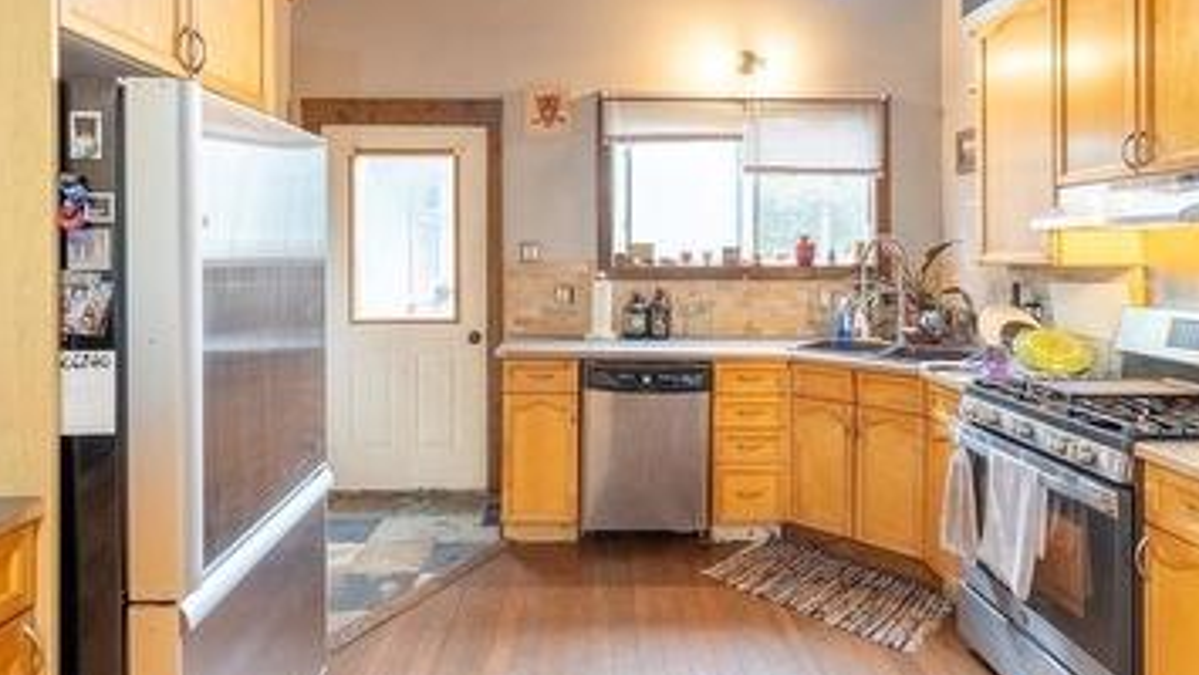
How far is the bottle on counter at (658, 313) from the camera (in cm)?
484.0
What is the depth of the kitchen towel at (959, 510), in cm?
317.6
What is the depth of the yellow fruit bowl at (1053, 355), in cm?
329.3
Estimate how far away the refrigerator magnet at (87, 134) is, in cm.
175.1
